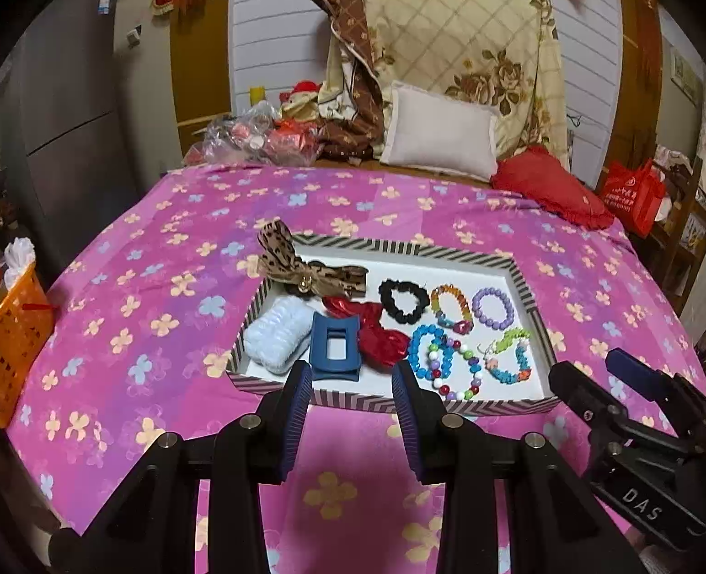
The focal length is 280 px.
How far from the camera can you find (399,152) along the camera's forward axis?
0.844m

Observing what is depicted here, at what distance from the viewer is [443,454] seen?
65 millimetres

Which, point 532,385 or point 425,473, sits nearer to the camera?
point 425,473

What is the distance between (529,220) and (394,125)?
0.577m

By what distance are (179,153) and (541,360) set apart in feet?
5.469

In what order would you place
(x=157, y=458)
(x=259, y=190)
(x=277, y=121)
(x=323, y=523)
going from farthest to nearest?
(x=277, y=121)
(x=259, y=190)
(x=323, y=523)
(x=157, y=458)

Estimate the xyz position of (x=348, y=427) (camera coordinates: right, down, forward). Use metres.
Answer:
(-0.004, 0.123, 0.227)

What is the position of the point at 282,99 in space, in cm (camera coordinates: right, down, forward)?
(-29.0, -78.1, 95.6)

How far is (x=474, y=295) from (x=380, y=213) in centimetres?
24.5

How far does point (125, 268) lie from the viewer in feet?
1.269

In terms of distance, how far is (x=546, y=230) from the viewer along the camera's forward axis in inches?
20.97

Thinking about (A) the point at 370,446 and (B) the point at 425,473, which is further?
(A) the point at 370,446

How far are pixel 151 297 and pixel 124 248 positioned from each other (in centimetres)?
22.4

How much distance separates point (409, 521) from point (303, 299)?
267mm

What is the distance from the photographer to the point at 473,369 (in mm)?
268

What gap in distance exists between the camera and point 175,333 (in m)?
0.293

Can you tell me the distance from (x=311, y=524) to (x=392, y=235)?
0.409 metres

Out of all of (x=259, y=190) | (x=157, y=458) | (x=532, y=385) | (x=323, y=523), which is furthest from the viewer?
(x=259, y=190)

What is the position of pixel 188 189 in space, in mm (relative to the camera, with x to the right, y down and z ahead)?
(-411, -248, 589)

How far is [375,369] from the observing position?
10.64 inches

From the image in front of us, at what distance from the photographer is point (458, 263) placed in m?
0.382

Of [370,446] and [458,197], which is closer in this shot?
[370,446]

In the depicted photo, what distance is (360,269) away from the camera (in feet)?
1.055
